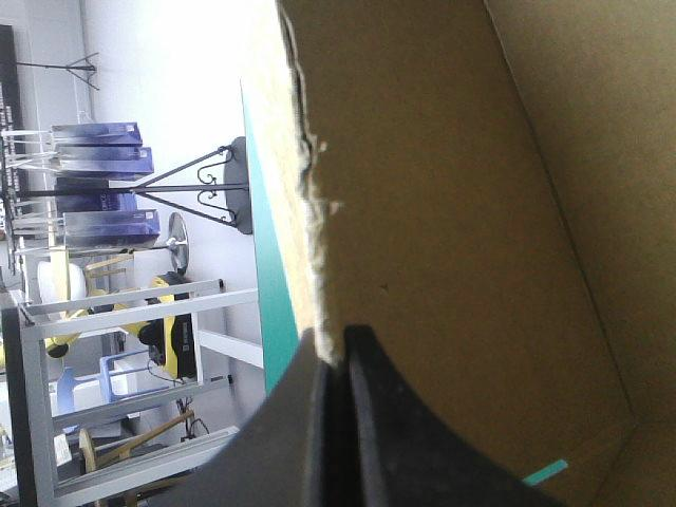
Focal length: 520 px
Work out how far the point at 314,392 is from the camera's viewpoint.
0.1m
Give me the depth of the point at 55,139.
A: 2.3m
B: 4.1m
A: 2.3m
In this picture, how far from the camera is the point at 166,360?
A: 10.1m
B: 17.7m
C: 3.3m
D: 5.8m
C: 3.3m
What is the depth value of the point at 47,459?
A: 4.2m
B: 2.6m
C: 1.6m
C: 1.6m
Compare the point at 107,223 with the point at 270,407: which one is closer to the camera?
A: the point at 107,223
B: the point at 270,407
B: the point at 270,407
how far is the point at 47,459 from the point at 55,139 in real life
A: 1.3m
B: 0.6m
A: 1.3m
